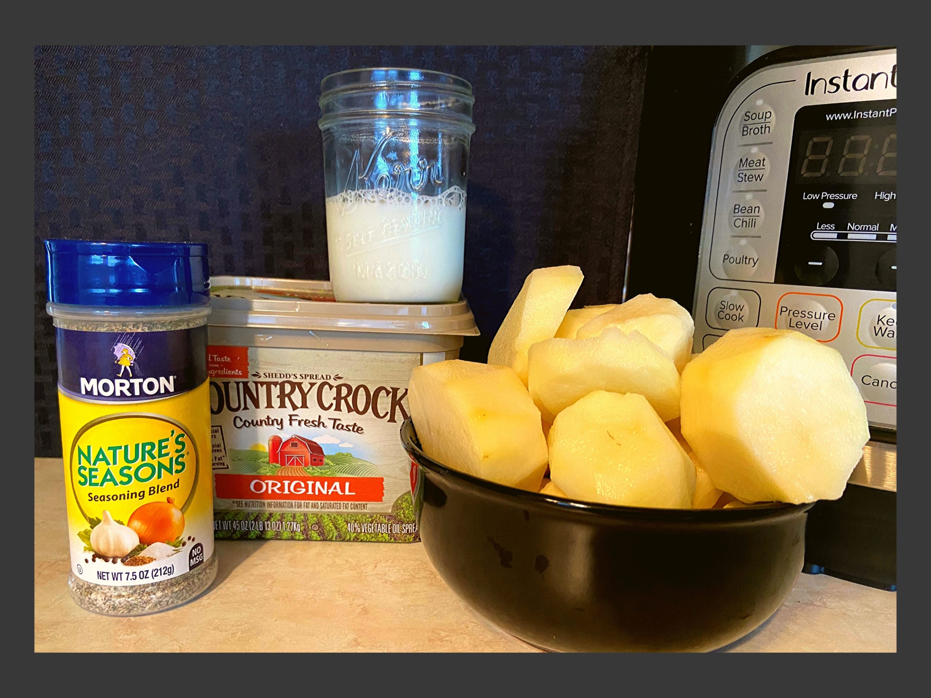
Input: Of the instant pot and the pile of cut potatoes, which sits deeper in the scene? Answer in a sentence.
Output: The instant pot is more distant.
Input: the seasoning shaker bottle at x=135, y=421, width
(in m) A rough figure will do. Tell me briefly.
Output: Roughly 0.07 metres.
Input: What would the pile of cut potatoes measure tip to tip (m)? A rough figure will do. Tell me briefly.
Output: 0.18 metres.
